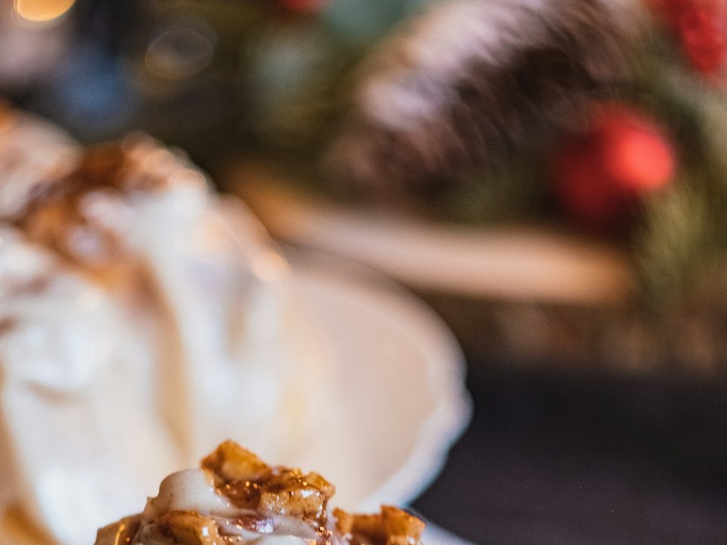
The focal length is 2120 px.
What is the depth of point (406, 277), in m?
0.760
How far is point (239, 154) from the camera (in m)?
0.914
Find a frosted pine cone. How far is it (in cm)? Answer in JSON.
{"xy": [485, 78], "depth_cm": 78.2}
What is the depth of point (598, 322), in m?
0.721
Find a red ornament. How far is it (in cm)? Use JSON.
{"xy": [611, 166], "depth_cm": 74.0}
